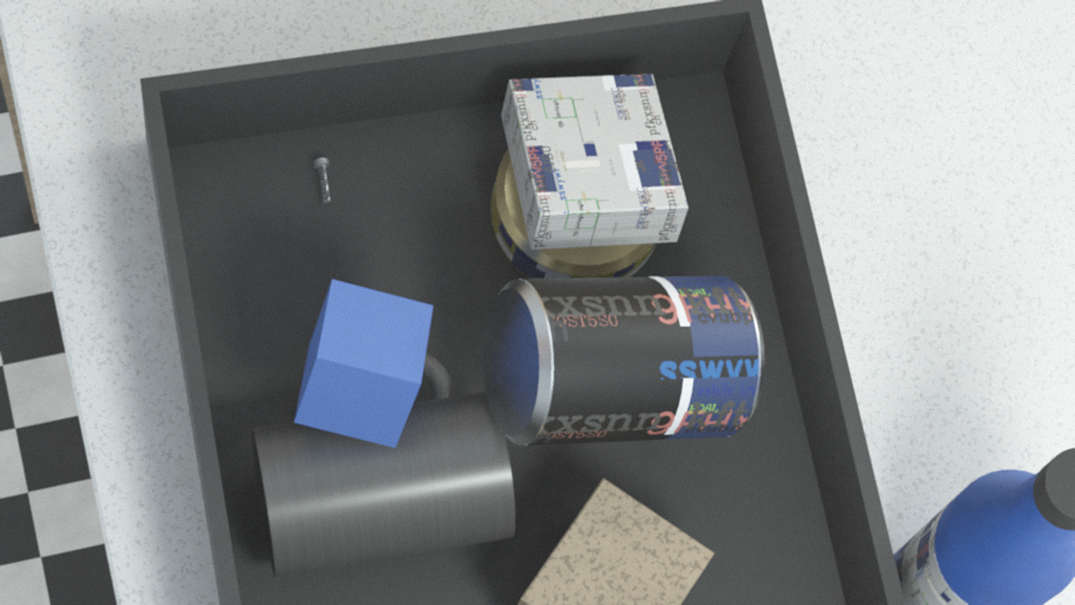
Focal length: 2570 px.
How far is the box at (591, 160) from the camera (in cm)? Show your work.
Physical size ≈ 7.6 cm
Opposite edges: (512, 165), (673, 156)
Apparent size = sqrt((673 - 512)^2 + (165 - 156)^2) = 161 px
Distance from the camera = focal length * physical size / apparent size = 2570 * 7.6 / 161 = 121.3 cm
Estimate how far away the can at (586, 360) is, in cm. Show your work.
Physical size ≈ 12.7 cm
Opposite edges: (483, 362), (763, 358)
Apparent size = sqrt((763 - 483)^2 + (362 - 358)^2) = 280 px
Distance from the camera = focal length * physical size / apparent size = 2570 * 12.7 / 280 = 116.6 cm
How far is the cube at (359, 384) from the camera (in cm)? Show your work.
Physical size ≈ 6.6 cm
Opposite edges: (347, 435), (383, 293)
Apparent size = sqrt((383 - 347)^2 + (435 - 293)^2) = 146 px
Distance from the camera = focal length * physical size / apparent size = 2570 * 6.6 / 146 = 116.2 cm
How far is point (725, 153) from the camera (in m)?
1.291
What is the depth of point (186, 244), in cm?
124.6
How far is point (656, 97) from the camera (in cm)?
122.7
